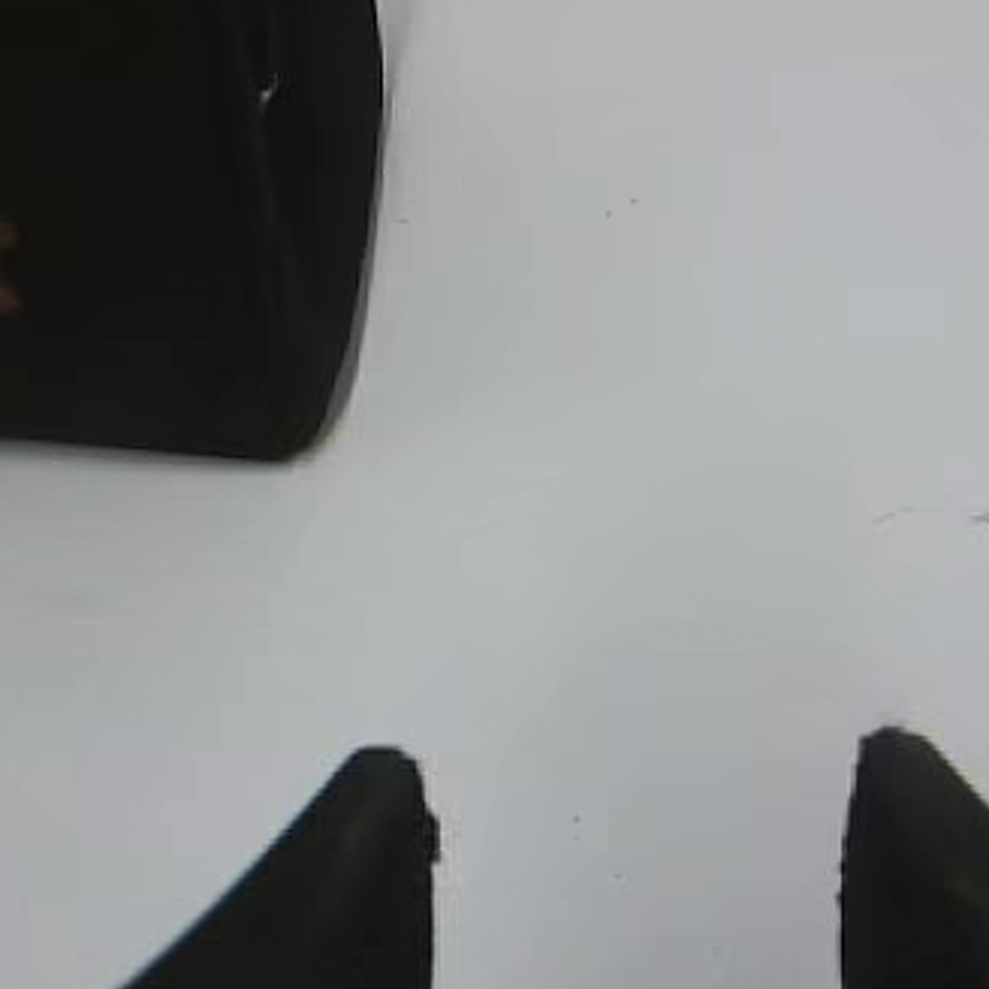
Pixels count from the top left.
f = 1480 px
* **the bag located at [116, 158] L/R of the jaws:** Left
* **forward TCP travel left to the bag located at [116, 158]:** 21.5 centimeters
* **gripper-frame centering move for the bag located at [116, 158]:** Left by 10.5 centimeters, up by 2.1 centimeters
